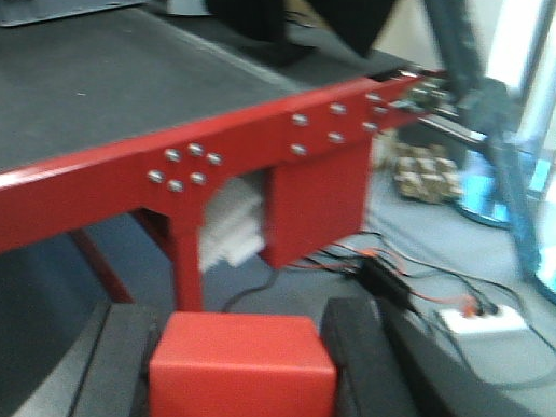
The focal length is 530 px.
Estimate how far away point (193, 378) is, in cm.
9.4
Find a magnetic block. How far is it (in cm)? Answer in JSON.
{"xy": [240, 387], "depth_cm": 9.4}
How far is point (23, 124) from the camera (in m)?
0.779
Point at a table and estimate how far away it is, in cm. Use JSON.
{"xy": [31, 204], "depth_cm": 66.6}
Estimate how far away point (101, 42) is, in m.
1.074
